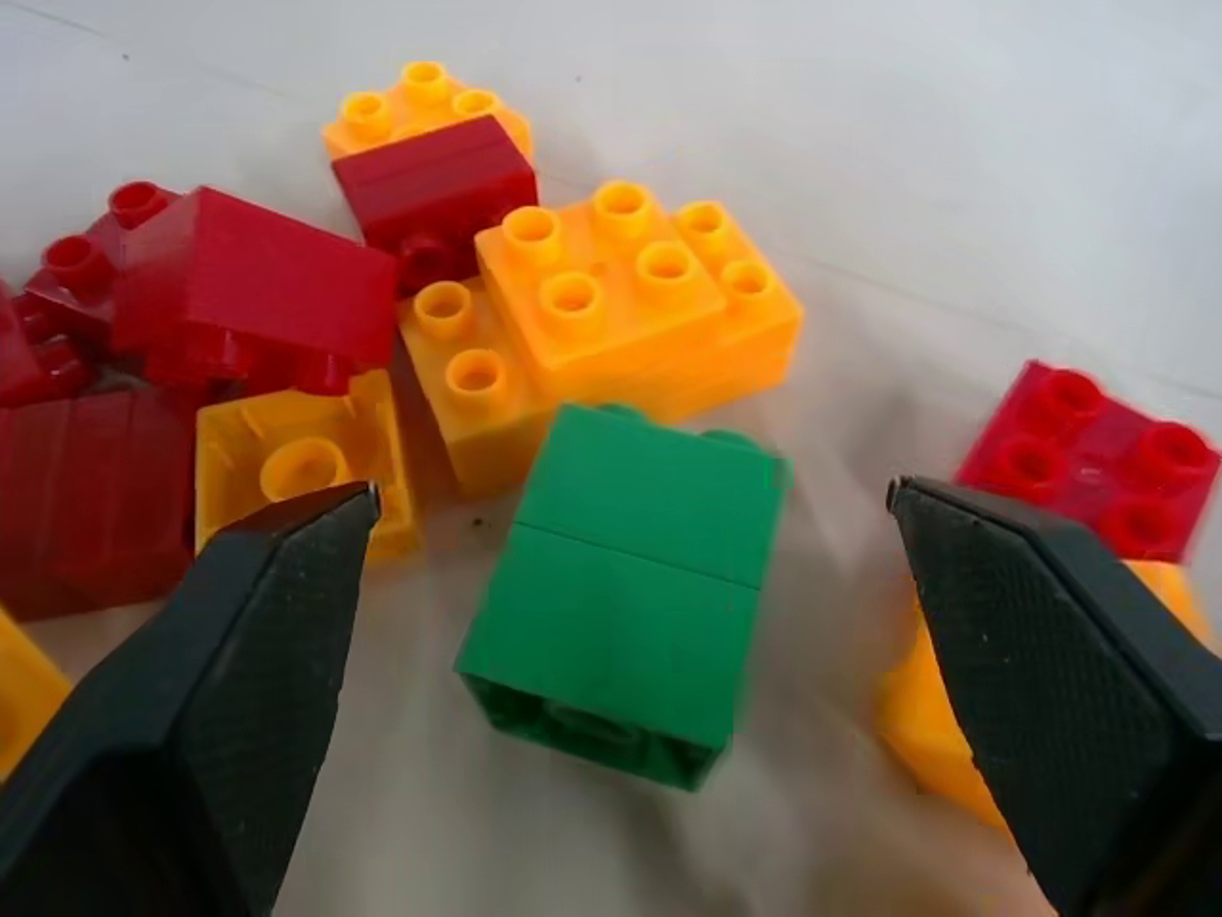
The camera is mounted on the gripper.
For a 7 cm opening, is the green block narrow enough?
yes
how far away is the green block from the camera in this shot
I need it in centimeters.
Its depth is about 9.7 cm.
